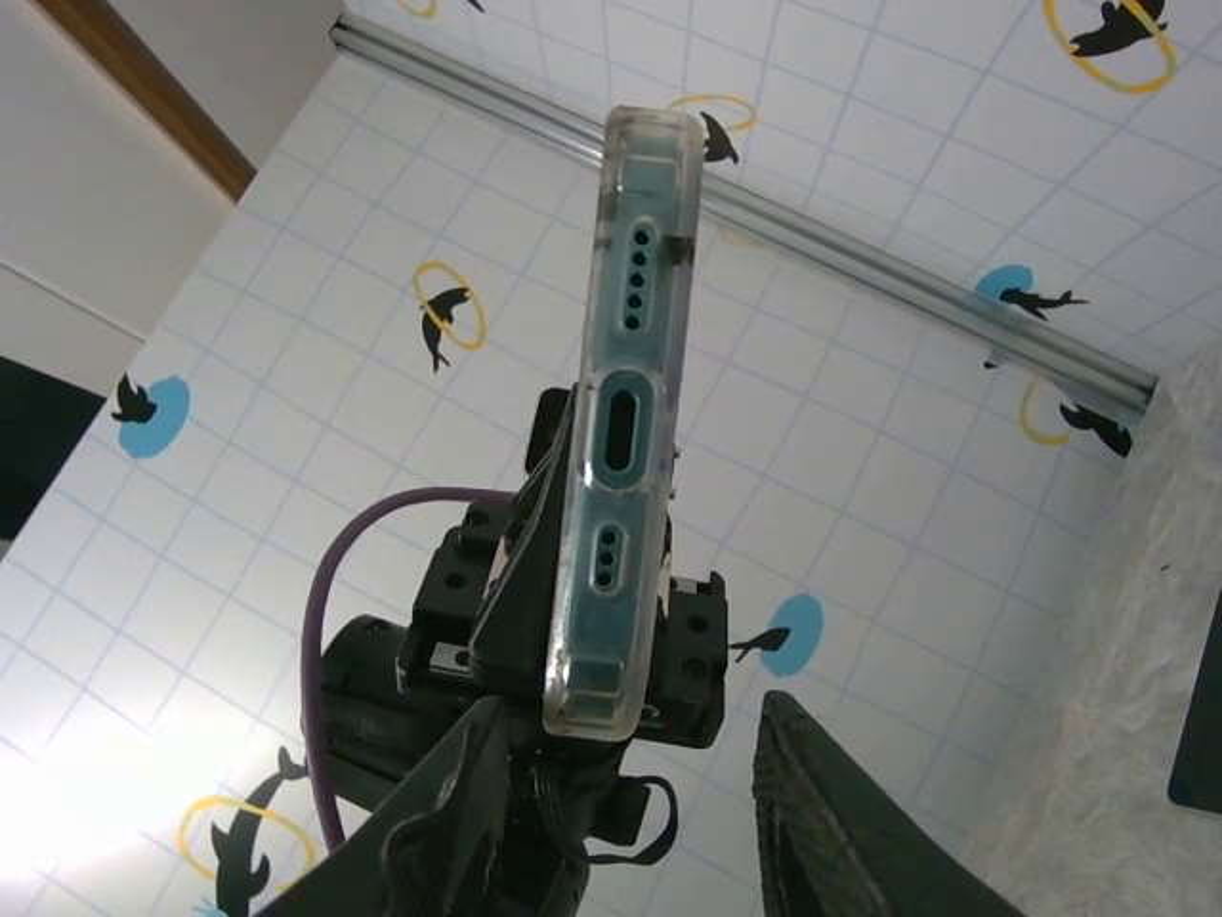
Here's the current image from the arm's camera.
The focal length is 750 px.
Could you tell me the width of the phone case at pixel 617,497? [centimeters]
1.1 centimeters
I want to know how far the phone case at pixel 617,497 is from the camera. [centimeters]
8.1 centimeters
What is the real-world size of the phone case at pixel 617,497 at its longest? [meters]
0.070 meters
